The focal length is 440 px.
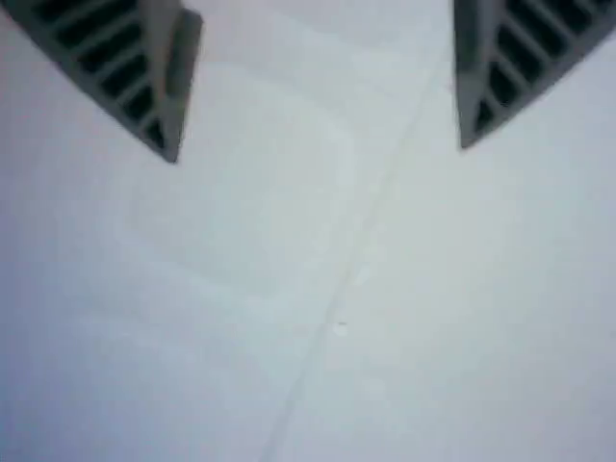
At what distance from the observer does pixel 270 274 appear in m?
0.229

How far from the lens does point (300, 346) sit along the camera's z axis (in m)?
0.231

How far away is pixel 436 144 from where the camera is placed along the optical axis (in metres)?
0.232

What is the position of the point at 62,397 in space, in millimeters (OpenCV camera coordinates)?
(-121, 88, 226)

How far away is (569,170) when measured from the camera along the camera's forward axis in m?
0.235

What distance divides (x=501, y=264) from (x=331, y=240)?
0.302 feet

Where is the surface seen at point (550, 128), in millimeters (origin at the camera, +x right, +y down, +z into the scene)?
(134, -52, 234)

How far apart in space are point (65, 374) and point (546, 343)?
0.253 metres

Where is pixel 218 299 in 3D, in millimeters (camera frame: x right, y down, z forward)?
(-41, 39, 228)

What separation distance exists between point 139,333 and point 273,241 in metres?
0.084

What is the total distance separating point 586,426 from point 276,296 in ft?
0.604

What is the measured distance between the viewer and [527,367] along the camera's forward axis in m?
0.236

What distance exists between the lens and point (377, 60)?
0.229 metres

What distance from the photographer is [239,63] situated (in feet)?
0.740

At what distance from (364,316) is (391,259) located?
3.3 cm

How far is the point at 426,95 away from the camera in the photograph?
0.757ft

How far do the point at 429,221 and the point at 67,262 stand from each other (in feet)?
0.619

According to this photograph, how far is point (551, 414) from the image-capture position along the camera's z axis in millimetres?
237
